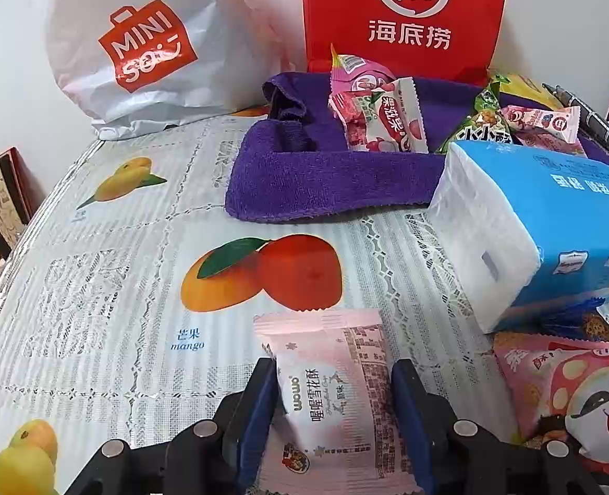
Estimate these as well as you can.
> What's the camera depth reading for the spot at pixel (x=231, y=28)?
approx. 25.9 centimetres
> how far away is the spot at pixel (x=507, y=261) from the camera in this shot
approx. 10.7 centimetres
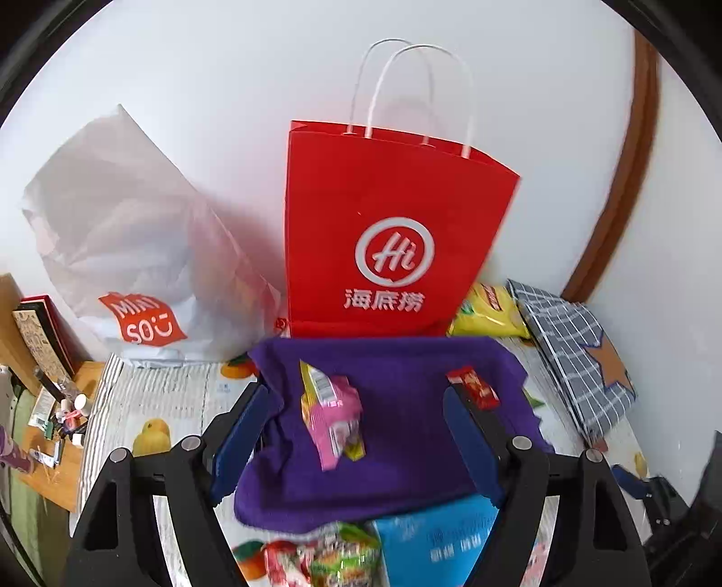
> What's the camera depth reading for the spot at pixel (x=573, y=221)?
approx. 44.5 centimetres
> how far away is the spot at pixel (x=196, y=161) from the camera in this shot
approx. 27.4 centimetres
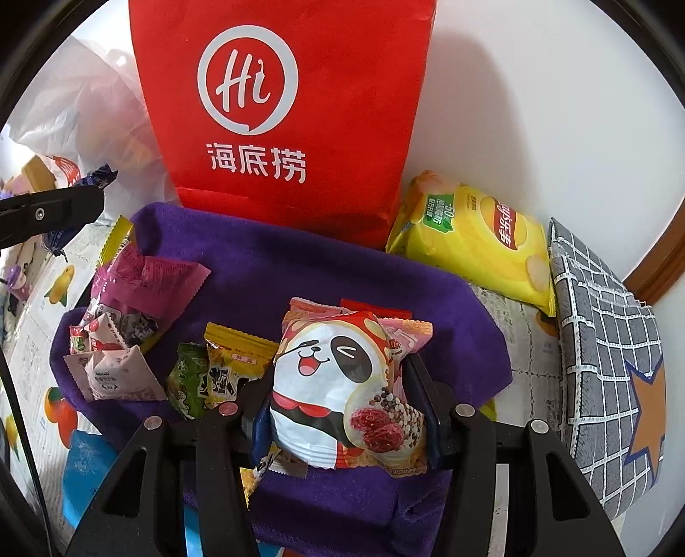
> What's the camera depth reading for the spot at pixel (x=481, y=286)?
approx. 22.3 centimetres
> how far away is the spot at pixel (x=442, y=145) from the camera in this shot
approx. 24.1 centimetres
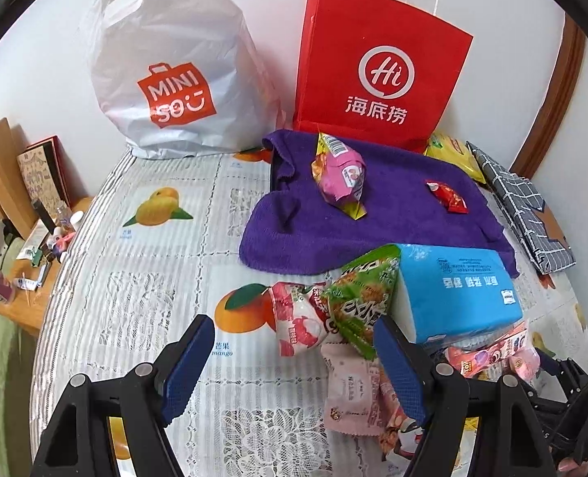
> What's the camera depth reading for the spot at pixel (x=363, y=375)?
approx. 16.4 centimetres
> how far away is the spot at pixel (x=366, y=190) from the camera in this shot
approx. 32.7 centimetres
